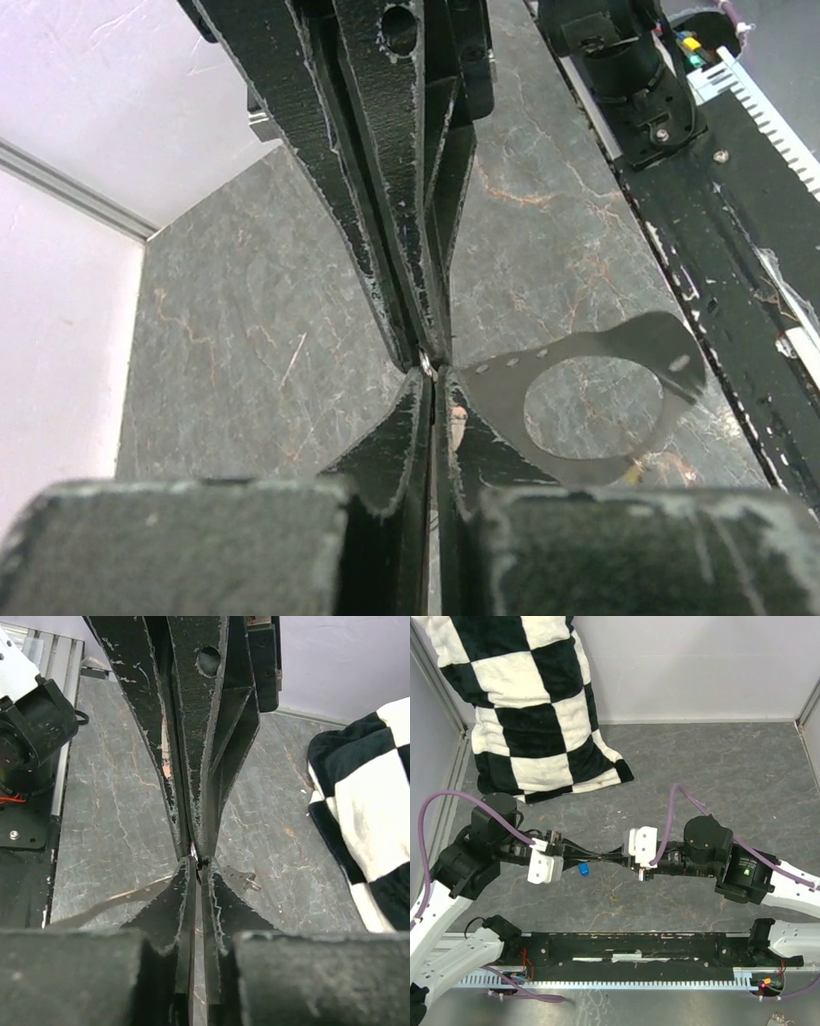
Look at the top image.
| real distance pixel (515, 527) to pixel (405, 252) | 0.105 metres |
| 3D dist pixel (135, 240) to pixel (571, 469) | 0.845 metres |
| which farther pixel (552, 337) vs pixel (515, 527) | pixel (552, 337) |
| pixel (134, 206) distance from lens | 0.949 metres |
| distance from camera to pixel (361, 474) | 0.082 metres |
